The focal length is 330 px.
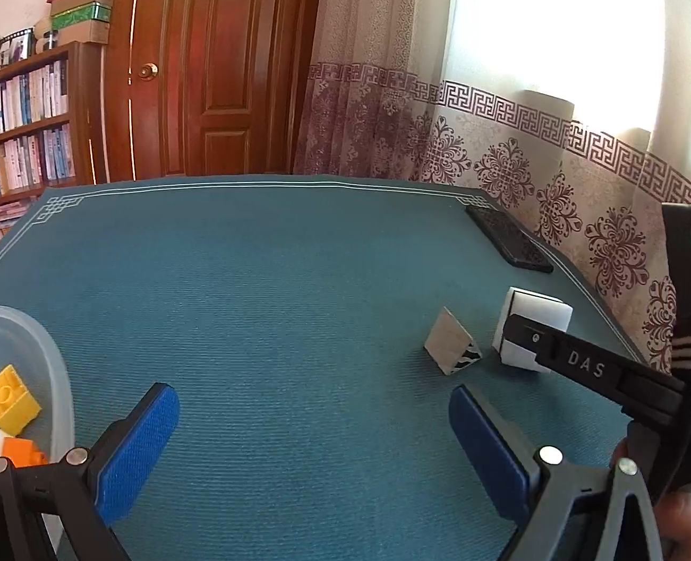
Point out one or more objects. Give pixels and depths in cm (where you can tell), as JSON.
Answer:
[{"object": "sponge", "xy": [540, 314], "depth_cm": 19.6}, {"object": "clear plastic bowl", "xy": [54, 370]}]

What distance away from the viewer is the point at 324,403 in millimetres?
179

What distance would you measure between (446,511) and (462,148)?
0.546 metres

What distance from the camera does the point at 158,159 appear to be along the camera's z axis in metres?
1.046

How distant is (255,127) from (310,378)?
1164 mm

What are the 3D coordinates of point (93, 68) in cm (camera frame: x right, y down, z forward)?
(-86.3, -78.1, 70.8)

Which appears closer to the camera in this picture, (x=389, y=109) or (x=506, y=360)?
(x=506, y=360)

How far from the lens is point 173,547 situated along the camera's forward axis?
0.093 meters

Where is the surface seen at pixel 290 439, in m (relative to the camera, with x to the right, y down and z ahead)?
(-0.028, 0.084, 0.156)

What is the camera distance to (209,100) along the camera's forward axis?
0.991m

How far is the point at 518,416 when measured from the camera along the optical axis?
18.6cm

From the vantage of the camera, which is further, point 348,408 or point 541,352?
point 348,408

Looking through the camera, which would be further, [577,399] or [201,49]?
[201,49]

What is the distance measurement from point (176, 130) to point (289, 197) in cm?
94.6

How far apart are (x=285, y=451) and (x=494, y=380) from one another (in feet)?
0.500

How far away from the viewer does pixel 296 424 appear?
0.164 m

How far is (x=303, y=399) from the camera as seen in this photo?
0.179 meters

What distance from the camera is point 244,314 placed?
225mm
